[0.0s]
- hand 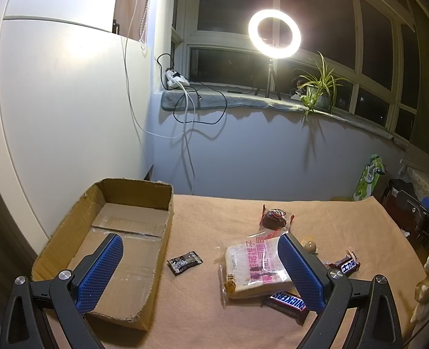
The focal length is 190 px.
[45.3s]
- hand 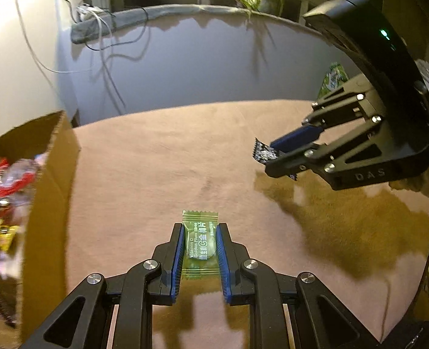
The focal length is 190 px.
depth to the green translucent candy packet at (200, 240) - 113 mm
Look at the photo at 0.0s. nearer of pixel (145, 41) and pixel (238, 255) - pixel (238, 255)
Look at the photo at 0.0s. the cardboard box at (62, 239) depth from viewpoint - 205 mm
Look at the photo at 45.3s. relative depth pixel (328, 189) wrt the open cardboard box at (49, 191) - 83 mm
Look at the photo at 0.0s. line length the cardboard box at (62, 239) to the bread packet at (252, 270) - 289 mm
